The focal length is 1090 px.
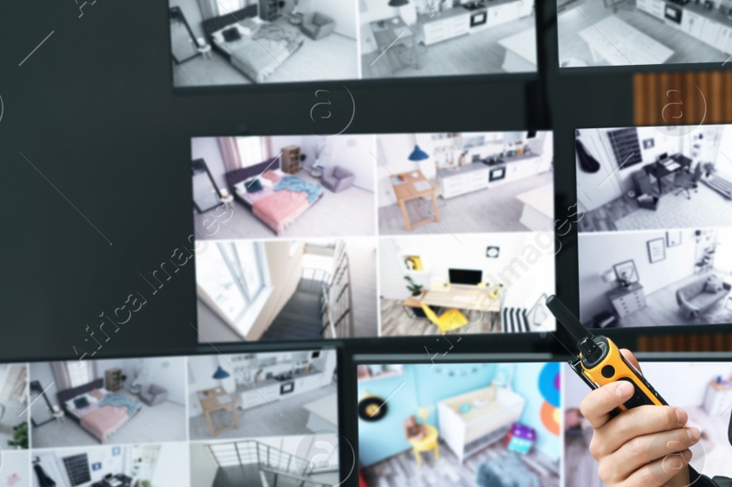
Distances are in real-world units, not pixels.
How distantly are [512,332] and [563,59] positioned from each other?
1.70 ft

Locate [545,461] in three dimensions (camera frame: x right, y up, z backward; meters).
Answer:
(0.32, -0.39, -1.90)

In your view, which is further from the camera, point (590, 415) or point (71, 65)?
point (71, 65)

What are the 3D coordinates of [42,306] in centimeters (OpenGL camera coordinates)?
(-61, -12, -218)

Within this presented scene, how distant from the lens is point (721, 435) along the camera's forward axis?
5.98 feet

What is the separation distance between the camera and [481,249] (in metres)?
2.01

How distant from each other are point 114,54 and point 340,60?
449mm

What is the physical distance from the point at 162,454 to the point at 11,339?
1.40 ft

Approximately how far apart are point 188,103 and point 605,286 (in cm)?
87

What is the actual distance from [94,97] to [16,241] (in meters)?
0.31

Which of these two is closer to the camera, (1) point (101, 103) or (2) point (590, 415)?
(2) point (590, 415)

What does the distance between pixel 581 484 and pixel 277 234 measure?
0.71 metres

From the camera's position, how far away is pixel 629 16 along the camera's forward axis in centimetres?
199

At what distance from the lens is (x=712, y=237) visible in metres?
1.96

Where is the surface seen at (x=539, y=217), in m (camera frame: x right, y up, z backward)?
(0.32, 0.05, -2.00)

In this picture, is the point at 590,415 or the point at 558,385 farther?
the point at 558,385

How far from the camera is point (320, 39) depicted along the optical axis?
6.75ft

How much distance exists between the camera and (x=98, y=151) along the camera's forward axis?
2.17 metres

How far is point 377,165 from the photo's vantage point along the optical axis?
2035 mm

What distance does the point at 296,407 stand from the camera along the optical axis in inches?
78.8

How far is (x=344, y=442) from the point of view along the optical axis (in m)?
2.05
